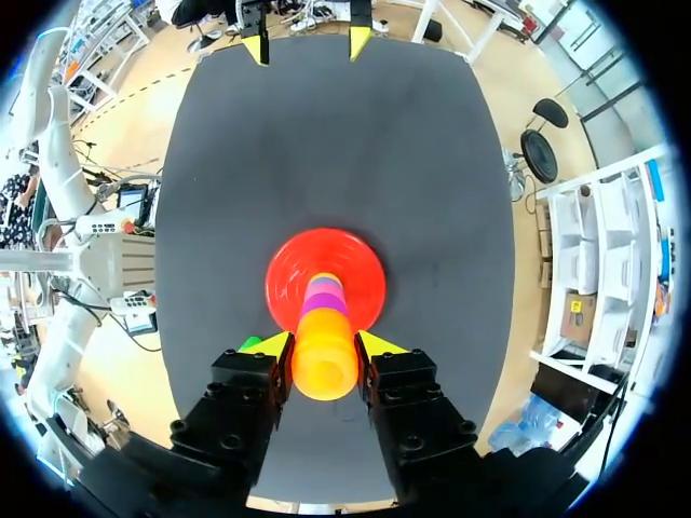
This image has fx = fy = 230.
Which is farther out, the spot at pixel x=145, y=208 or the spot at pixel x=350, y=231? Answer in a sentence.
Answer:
Seen from the camera, of the spot at pixel x=145, y=208 and the spot at pixel x=350, y=231 the further one is the spot at pixel x=145, y=208.
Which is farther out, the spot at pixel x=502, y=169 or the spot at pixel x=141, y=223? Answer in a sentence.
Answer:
Seen from the camera, of the spot at pixel x=502, y=169 and the spot at pixel x=141, y=223 the further one is the spot at pixel x=141, y=223.
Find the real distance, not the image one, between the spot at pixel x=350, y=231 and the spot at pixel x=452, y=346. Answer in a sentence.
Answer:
Measured point to point, the spot at pixel x=350, y=231 and the spot at pixel x=452, y=346 are 0.257 m apart.
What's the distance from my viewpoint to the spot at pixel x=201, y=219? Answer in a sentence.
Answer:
Relative to the camera, the spot at pixel x=201, y=219 sits at a depth of 0.335 m.
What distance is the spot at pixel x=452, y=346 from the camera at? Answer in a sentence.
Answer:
The range from the camera to the spot at pixel x=452, y=346 is 0.319 m.
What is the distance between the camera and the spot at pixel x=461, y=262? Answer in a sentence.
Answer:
The spot at pixel x=461, y=262 lies at roughly 0.324 m from the camera.
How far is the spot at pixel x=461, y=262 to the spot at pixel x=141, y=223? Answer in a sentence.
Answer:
The Euclidean distance from the spot at pixel x=461, y=262 to the spot at pixel x=141, y=223 measures 1.106 m.
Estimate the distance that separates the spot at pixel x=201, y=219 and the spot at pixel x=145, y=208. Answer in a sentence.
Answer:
The distance from the spot at pixel x=201, y=219 to the spot at pixel x=145, y=208 is 0.713 m.
